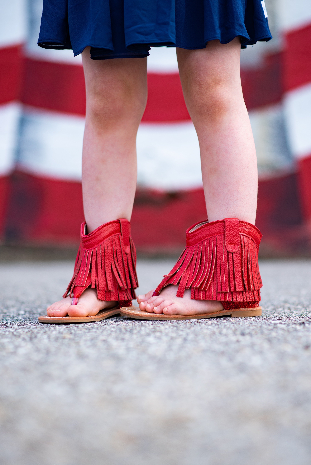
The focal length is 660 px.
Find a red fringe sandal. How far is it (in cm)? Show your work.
Position in the image: (217, 269)
Edges: (140, 318), (261, 236)
Size in pixels = √((261 - 140)² + (318 - 236)²) = 146 px
Real size ≈ 18.4 cm
Distance from the camera = focal length × real size / size in pixels = 660 × 18.4 / 146 = 83.2 cm
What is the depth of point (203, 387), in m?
0.578
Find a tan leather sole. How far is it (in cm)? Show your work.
Position in the image: (213, 314)
Edges: (121, 314), (261, 314)
Size in pixels = 261 - 121 = 140 px
Real size ≈ 17.6 cm
Distance from the camera = focal length × real size / size in pixels = 660 × 17.6 / 140 = 83.0 cm
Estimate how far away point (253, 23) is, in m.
0.865
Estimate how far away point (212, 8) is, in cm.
80.8
